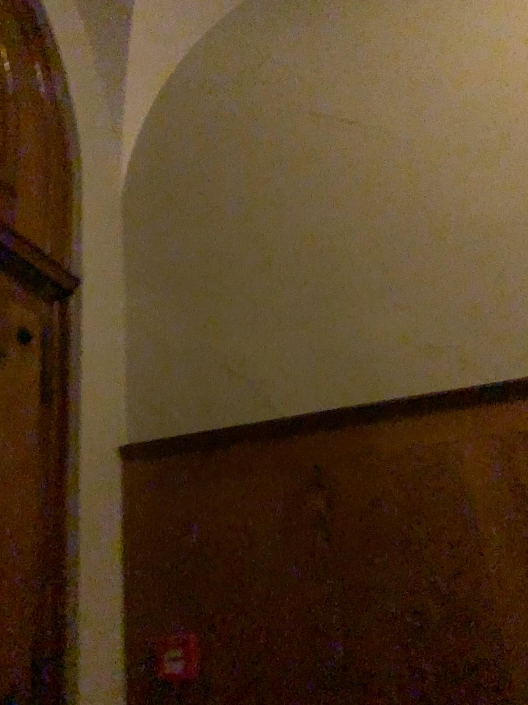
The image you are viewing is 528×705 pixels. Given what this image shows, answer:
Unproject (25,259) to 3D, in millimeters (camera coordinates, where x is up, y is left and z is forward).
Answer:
(299, 828, 2047)

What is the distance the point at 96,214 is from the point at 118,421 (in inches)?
35.3

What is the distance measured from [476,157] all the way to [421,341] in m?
0.82

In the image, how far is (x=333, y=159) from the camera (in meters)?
2.56

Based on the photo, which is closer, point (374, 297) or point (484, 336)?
point (484, 336)

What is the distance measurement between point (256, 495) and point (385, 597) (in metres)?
0.56

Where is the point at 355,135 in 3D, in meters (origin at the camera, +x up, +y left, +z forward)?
(0.92, -0.40, 2.58)

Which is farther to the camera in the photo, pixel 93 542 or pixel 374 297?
pixel 374 297

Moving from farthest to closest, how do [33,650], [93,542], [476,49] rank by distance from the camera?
[476,49]
[93,542]
[33,650]

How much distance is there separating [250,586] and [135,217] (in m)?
1.70

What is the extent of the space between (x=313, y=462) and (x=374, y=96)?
1.63 meters

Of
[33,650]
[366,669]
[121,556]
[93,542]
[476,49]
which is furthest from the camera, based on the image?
[476,49]

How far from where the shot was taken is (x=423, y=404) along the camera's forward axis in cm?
209

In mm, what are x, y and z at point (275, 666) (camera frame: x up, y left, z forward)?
(-1056, -40, 1938)

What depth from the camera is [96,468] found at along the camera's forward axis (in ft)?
7.02

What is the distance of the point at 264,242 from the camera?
99.5 inches

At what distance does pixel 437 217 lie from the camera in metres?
2.34

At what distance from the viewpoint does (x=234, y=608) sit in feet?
6.66

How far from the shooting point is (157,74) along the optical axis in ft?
9.63

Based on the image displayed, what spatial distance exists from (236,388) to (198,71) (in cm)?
167

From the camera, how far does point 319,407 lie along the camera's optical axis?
226 centimetres

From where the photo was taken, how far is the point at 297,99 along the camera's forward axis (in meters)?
2.73

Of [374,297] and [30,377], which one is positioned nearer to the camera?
[30,377]
